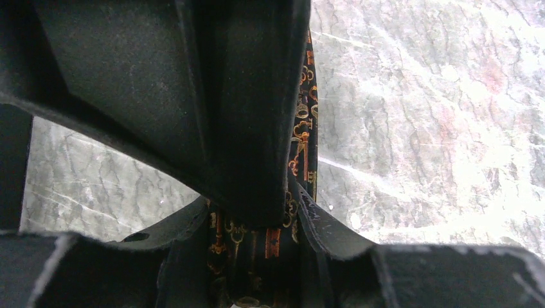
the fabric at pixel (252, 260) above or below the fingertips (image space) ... below
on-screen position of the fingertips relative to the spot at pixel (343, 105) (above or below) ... below
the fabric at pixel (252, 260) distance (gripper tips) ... 58 millimetres
